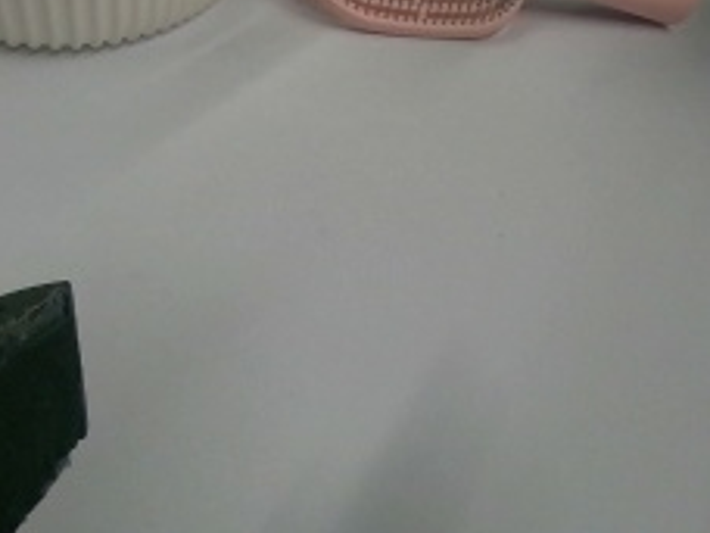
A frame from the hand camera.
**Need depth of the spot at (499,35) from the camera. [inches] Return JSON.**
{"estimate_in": 13.0}

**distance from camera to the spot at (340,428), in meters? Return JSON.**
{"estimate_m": 0.172}

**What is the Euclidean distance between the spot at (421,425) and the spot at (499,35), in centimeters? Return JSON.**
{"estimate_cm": 22.3}

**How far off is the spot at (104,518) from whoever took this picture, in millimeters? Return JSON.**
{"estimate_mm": 146}

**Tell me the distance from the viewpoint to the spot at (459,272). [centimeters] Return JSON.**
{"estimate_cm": 21.8}

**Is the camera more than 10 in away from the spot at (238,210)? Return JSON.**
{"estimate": false}

